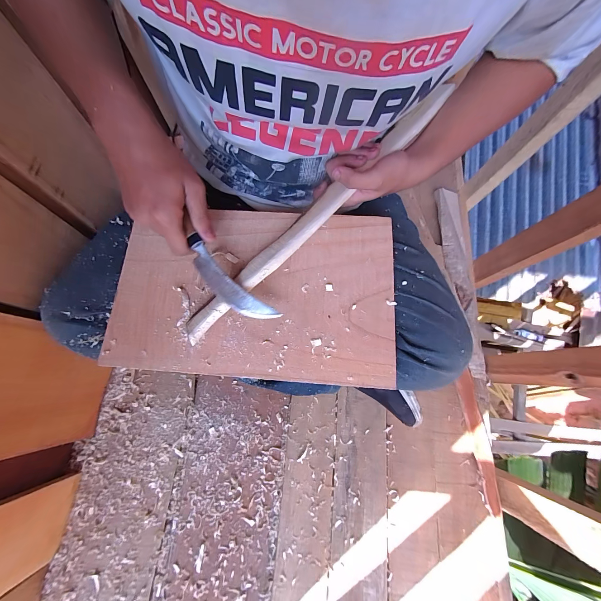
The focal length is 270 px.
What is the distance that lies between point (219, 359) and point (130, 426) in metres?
0.312

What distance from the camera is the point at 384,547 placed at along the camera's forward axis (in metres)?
0.434

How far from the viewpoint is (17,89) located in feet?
0.997

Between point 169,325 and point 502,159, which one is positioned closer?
point 169,325

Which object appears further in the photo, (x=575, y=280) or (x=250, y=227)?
(x=575, y=280)

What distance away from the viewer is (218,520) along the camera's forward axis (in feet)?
1.436

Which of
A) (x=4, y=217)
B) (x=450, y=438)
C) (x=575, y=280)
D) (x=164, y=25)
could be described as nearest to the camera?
(x=164, y=25)

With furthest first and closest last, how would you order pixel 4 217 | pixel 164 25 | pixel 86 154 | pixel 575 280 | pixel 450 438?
pixel 575 280
pixel 450 438
pixel 86 154
pixel 4 217
pixel 164 25

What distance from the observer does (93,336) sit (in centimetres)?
33.4

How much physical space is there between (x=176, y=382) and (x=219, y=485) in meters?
0.190

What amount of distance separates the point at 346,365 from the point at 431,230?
0.458m

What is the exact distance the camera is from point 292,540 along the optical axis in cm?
42.9

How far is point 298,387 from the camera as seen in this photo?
0.438m

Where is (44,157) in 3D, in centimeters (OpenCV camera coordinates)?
(-32.7, -18.2, 34.1)

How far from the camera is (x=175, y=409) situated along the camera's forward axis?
47.9 centimetres

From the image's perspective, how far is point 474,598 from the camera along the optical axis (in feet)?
1.347

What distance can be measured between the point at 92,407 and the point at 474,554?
0.671 m

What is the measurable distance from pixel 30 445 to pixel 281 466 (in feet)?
1.166

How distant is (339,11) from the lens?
183 mm

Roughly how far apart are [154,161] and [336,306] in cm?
23.1

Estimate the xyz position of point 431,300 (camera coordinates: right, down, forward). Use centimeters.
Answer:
(16.0, 0.0, 32.7)

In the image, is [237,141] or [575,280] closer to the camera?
[237,141]

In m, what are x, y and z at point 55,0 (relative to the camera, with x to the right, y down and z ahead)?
(-0.212, -0.260, 0.231)
